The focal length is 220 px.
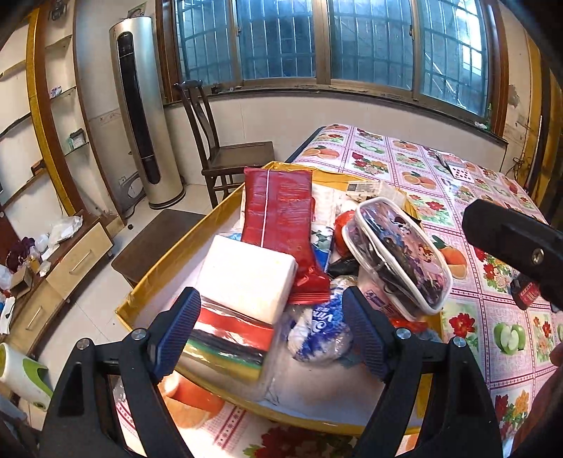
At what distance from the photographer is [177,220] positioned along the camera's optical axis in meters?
0.80

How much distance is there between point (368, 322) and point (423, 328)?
0.267 ft

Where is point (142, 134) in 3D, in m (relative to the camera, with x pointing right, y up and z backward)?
(-0.986, 0.746, -1.342)

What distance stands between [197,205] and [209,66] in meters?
1.26

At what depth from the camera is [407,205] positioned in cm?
26.0

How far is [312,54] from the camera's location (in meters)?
1.15

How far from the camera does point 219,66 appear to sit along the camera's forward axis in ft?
4.63

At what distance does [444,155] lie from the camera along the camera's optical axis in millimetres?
474

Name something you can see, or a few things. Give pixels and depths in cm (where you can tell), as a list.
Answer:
- long red foil pack (282,211): 20.0 cm
- white tissue pack (246,278): 14.3 cm
- table (493,317)

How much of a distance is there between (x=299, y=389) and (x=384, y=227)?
128mm

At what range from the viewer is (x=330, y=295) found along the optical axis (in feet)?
0.53

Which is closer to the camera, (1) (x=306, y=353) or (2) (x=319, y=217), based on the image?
(1) (x=306, y=353)

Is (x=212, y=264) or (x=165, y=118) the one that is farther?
(x=165, y=118)

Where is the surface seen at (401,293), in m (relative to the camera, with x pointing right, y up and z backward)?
(0.084, -0.040, -0.117)

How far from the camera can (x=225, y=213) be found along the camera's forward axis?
23.7 cm

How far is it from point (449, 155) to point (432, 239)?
45.3cm

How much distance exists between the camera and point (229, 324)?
0.14 metres
